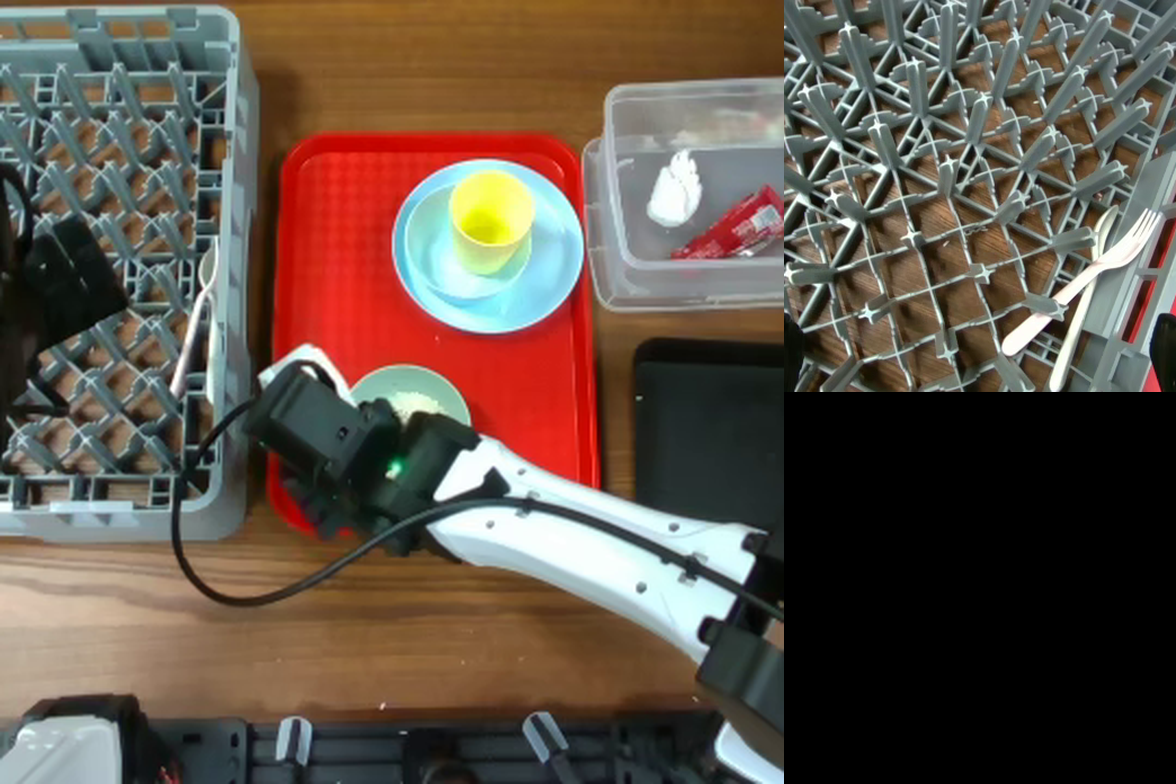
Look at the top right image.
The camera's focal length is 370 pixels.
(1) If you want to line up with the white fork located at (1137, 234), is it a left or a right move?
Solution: Right.
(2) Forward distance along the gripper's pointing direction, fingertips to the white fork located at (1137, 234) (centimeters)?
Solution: 17 cm.
